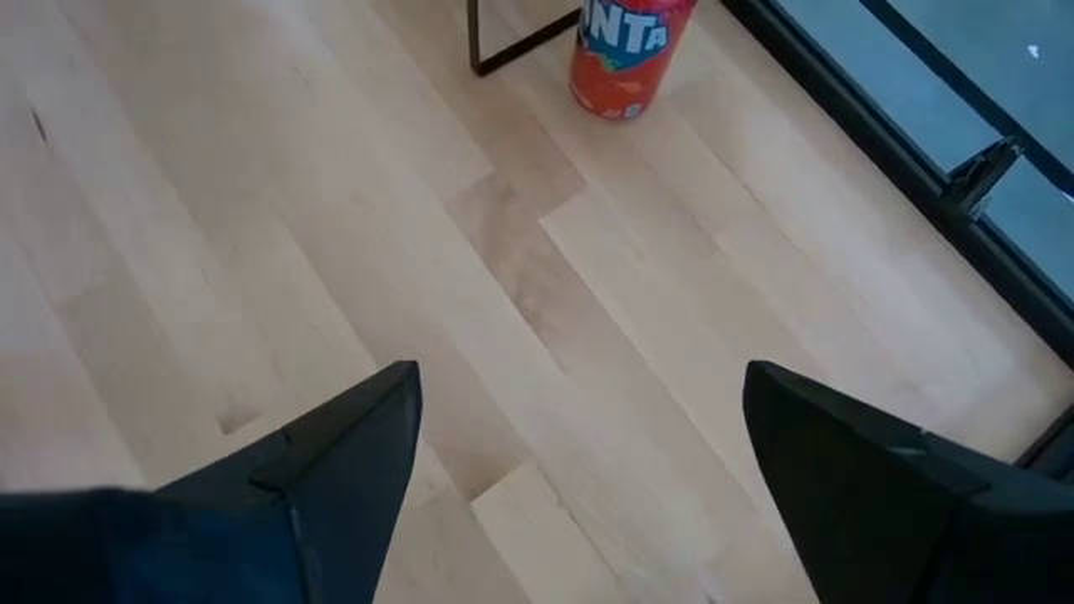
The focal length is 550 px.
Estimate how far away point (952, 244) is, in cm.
39.3
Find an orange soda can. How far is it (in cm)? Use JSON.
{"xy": [631, 31], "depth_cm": 31.4}
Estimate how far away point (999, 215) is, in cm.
38.7
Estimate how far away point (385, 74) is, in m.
0.399
